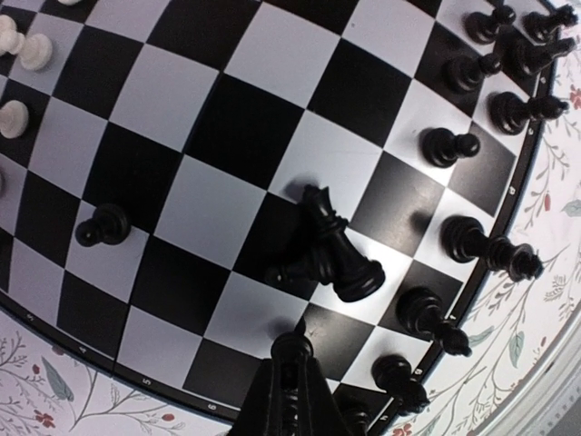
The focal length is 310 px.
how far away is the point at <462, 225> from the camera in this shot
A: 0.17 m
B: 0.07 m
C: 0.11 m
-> C
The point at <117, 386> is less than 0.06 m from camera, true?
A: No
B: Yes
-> A
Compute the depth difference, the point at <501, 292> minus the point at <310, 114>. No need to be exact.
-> 0.04 m
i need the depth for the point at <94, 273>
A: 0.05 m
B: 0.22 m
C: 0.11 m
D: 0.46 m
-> C
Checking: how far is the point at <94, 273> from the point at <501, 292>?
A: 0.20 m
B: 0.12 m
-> A
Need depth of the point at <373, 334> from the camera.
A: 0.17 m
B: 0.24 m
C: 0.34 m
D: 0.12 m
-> D
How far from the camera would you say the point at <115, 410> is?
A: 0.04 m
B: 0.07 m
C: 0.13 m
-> C
